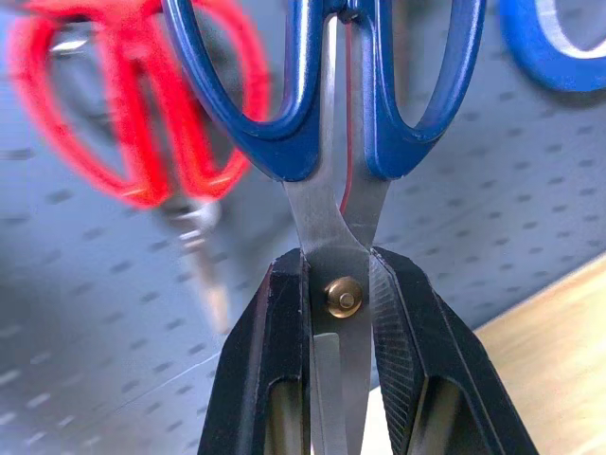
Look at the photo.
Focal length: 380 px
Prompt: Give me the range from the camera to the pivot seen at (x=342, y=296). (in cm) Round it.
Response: Looks like 9 cm.

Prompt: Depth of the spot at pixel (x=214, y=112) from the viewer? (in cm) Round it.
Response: 7 cm.

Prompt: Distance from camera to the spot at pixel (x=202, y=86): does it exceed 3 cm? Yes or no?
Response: Yes

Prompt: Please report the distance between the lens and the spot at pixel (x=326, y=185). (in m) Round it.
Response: I'd estimate 0.09 m.

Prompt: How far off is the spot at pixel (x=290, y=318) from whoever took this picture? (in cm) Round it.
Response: Maybe 7 cm.

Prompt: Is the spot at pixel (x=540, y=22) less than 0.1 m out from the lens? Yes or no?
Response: No

